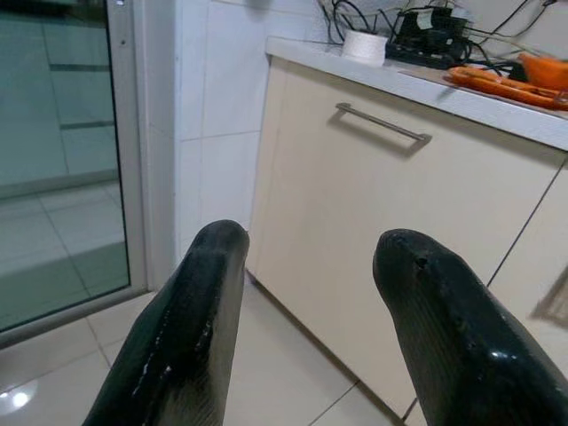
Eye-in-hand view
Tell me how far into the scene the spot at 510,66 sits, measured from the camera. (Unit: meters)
It's about 0.879m away.
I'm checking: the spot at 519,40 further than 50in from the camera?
no
